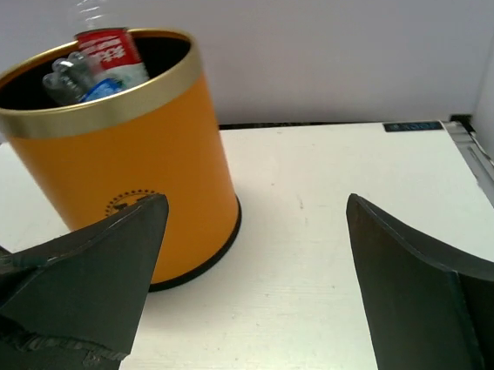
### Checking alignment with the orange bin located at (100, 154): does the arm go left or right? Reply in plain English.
Easy: left.

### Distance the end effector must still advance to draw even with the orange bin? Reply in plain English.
That'd be 0.125 metres.

